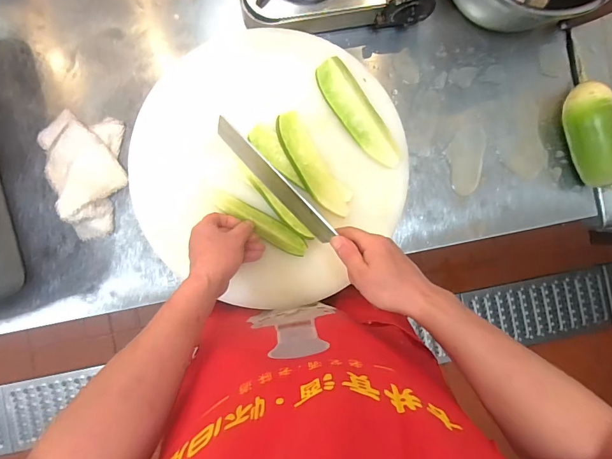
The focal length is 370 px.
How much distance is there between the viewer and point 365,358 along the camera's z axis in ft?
1.11

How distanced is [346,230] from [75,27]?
55.9 cm

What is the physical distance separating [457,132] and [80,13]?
65.7 centimetres

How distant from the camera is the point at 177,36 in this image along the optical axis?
0.60m

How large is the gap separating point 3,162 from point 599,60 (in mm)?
1011

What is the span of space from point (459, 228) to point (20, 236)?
28.33 inches

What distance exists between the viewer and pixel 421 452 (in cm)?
24.3

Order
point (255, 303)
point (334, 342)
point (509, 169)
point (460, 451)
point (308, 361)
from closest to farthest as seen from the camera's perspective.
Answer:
point (460, 451) < point (308, 361) < point (334, 342) < point (255, 303) < point (509, 169)

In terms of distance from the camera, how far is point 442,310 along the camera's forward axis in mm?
387

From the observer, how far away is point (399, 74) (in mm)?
625

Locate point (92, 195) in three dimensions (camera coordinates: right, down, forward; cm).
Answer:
(-31.9, -5.0, 54.1)

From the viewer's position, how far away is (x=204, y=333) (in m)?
0.50

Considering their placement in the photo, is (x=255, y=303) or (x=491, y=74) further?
(x=491, y=74)

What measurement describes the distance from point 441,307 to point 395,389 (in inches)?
4.86

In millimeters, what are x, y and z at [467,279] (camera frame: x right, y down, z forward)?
(607, 186, 1413)

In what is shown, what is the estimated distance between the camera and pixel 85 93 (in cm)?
59.0

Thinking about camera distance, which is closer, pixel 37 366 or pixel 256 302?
pixel 256 302

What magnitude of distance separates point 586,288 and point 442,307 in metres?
1.49

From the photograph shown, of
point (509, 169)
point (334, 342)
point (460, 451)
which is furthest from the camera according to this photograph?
point (509, 169)

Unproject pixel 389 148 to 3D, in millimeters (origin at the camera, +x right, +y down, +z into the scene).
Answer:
(123, -119, 547)

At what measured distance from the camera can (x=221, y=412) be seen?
0.962 feet

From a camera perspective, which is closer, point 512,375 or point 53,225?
point 512,375

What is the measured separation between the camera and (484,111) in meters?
0.63
